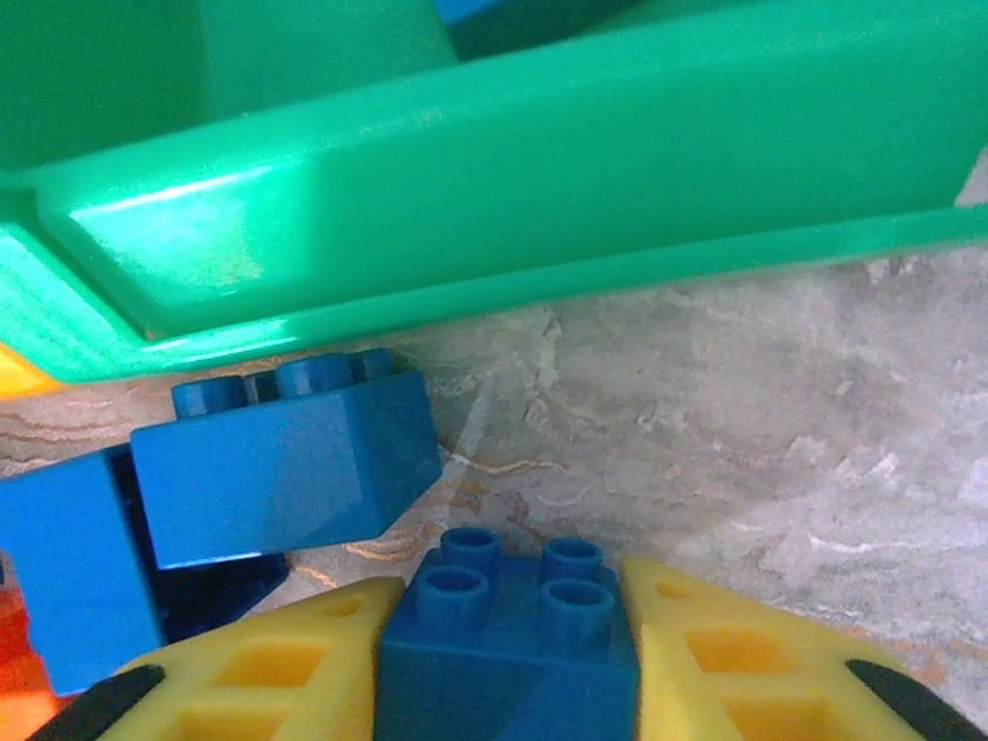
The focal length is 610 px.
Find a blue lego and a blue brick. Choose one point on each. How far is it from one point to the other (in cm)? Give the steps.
Blue lego: at (303, 456), depth ≈ 7.4 cm
Blue brick: at (104, 609), depth ≈ 8.0 cm
Gap in the image plane ≈ 3.6 cm
Depth gap = 8.0 − 7.4 = 0.6 cm
Total distance = √(gap in the image plane² + depth gap²) = √(3.6² + 0.6²) = 3.6 cm
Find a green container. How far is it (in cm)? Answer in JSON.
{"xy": [241, 178], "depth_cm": 5.3}
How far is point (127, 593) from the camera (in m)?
0.079
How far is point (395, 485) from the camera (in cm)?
8.0
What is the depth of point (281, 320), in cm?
6.6
